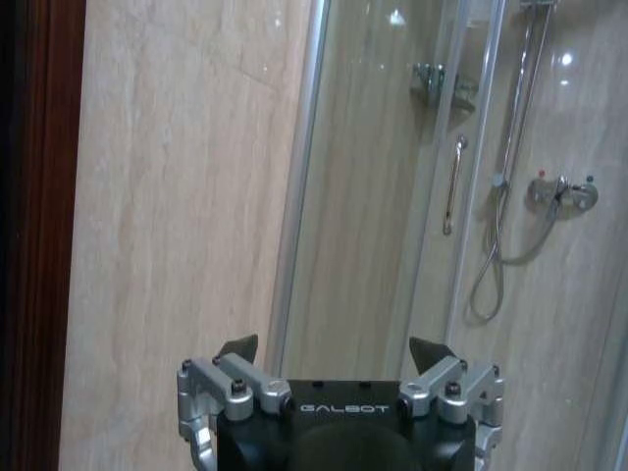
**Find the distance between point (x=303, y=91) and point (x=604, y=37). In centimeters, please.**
102.8 centimetres or so.

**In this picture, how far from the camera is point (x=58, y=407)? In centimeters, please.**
Estimated at 52.5 centimetres.

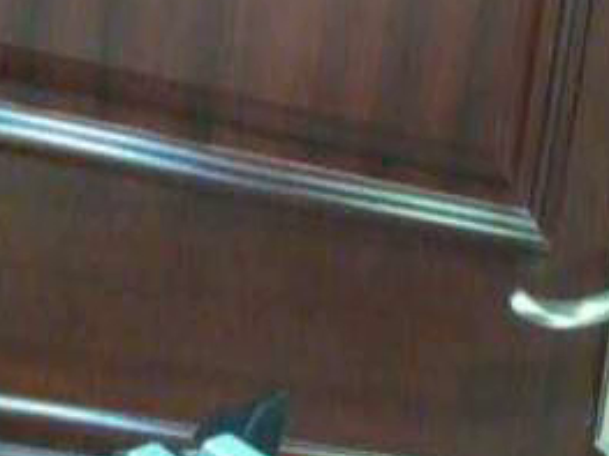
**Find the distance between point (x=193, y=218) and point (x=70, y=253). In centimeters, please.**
7.5 centimetres or so.

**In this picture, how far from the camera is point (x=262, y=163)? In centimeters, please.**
Estimated at 48.8 centimetres.

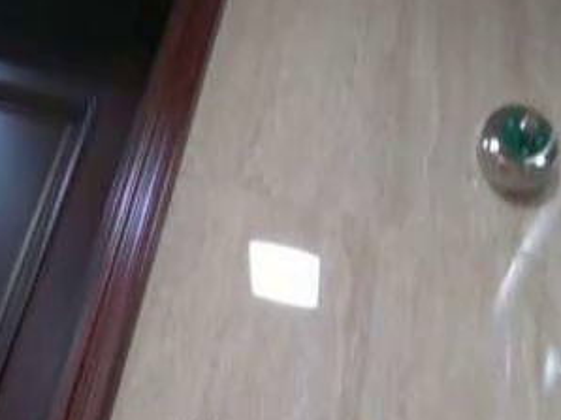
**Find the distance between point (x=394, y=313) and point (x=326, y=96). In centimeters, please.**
23.7 centimetres or so.

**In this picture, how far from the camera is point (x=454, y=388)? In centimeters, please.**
Estimated at 59.6 centimetres.

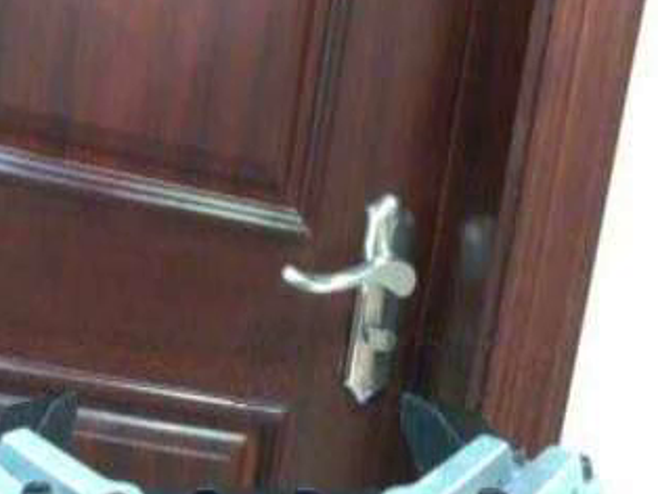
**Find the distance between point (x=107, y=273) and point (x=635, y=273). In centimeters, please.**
43.3 centimetres or so.

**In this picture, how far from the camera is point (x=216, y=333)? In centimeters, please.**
Estimated at 61.1 centimetres.

